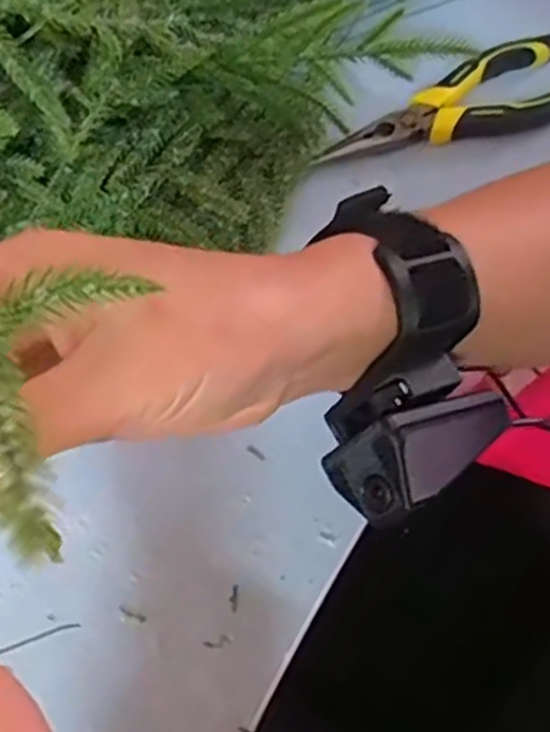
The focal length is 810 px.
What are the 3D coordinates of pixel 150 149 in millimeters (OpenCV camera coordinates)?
(-64, -111, 409)

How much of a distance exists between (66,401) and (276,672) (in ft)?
0.580

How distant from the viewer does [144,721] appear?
31.4 centimetres

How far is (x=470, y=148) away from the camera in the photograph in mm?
441

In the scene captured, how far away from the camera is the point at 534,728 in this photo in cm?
47.1

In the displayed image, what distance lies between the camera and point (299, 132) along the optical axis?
0.430 metres

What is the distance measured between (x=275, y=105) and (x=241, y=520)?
0.722 feet

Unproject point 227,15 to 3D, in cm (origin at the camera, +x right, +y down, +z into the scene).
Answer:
(-2.5, -18.7, 42.0)

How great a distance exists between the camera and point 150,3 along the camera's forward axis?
38.4 cm

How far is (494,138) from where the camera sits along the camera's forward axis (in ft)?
1.451

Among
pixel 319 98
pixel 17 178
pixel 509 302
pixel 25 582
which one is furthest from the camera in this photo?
pixel 319 98

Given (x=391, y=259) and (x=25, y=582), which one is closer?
(x=391, y=259)

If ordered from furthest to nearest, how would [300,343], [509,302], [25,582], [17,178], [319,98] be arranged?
[319,98], [17,178], [25,582], [509,302], [300,343]

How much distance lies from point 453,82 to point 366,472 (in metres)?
0.279

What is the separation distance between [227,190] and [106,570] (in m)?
0.195

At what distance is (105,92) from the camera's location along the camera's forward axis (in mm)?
377

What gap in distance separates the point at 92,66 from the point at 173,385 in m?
0.237

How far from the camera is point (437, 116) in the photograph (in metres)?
0.437

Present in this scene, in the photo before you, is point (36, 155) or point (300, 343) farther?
point (36, 155)

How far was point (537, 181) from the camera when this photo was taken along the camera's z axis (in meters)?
0.314

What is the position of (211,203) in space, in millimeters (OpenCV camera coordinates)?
(-32, -82, 402)

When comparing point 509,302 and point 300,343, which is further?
point 509,302

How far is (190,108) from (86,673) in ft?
0.904
